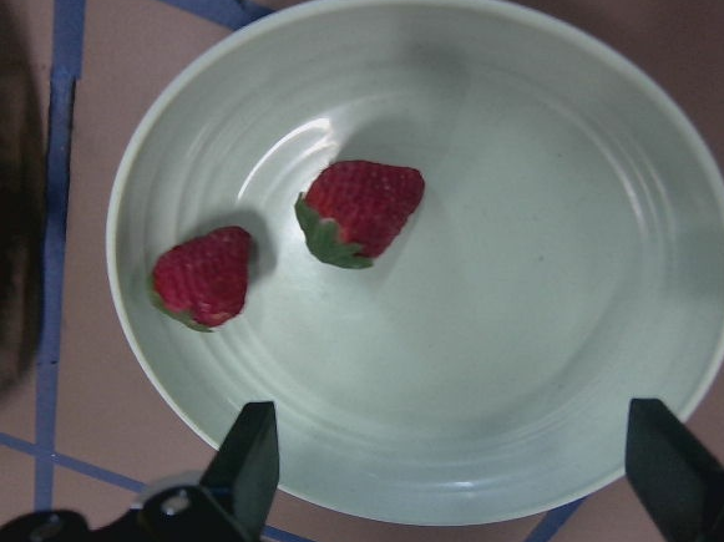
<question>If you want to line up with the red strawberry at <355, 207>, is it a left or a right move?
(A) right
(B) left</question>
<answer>B</answer>
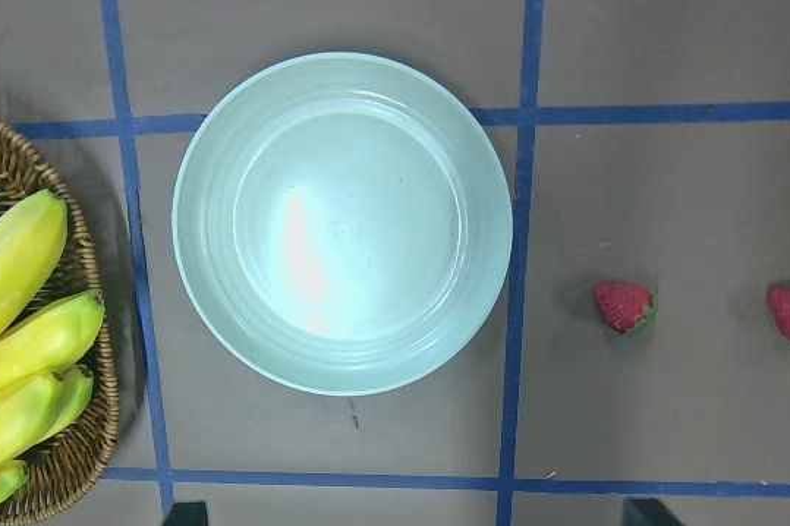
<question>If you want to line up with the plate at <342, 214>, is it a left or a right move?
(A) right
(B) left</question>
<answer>B</answer>
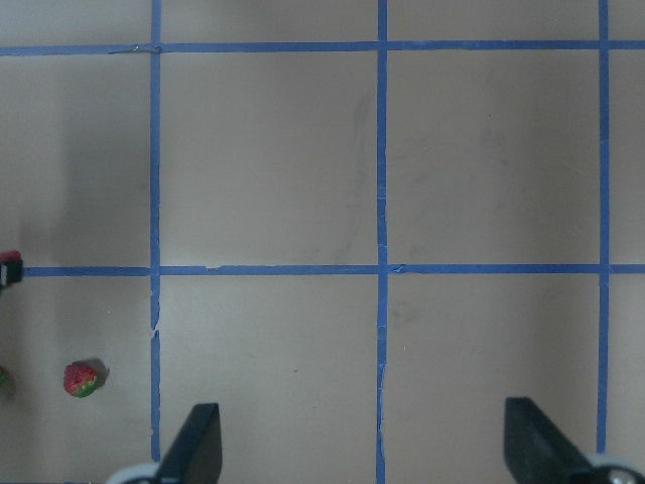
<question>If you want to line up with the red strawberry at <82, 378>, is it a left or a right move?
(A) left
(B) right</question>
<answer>A</answer>
